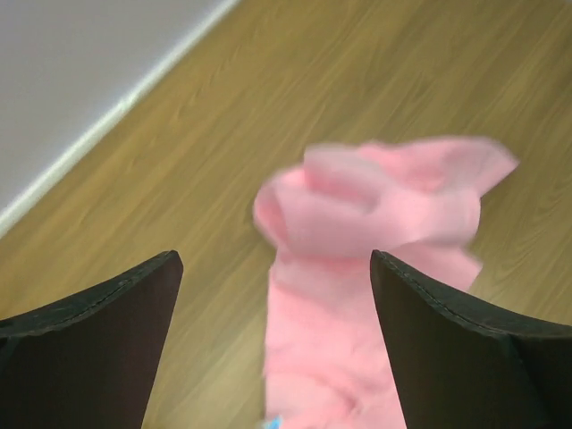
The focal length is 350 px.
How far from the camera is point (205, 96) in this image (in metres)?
0.475

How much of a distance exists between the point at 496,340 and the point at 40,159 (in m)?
0.544

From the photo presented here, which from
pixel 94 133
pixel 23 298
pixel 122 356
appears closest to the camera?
pixel 122 356

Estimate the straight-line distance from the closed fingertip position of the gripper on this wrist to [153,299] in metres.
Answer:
0.051

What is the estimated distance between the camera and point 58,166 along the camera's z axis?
18.02 inches

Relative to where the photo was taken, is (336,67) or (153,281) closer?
(153,281)

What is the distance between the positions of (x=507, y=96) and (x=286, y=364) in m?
0.442

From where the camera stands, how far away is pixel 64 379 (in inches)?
2.93

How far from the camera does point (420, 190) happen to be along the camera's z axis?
42.5 cm

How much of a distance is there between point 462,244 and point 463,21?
1.051ft

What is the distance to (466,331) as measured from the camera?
0.234 ft

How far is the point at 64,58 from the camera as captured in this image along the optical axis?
0.396m

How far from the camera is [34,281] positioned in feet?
1.385

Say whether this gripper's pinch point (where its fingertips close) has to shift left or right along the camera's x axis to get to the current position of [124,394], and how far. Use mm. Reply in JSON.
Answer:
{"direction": "left", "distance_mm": 42}

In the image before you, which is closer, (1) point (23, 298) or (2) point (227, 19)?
(1) point (23, 298)

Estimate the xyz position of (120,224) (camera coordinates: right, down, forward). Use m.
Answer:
(-0.211, 0.007, 0.436)

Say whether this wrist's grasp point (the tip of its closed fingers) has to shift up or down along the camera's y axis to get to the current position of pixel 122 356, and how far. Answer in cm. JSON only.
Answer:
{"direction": "down", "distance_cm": 2.3}

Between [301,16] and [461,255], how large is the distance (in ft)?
1.287

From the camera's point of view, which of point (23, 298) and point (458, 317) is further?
point (23, 298)

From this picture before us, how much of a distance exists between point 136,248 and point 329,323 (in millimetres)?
249

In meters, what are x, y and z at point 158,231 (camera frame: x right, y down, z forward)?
(-0.161, 0.015, 0.432)

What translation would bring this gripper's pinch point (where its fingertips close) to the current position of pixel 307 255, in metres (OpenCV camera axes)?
(0.028, 0.025, 0.255)

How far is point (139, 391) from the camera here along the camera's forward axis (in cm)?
11.1

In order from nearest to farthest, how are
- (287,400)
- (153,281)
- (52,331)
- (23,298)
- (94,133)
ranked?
(52,331), (153,281), (287,400), (23,298), (94,133)

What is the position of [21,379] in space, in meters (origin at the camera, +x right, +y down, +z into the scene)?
(-0.048, 0.029, 0.063)

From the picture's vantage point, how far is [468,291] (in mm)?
405

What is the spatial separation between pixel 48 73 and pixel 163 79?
137mm
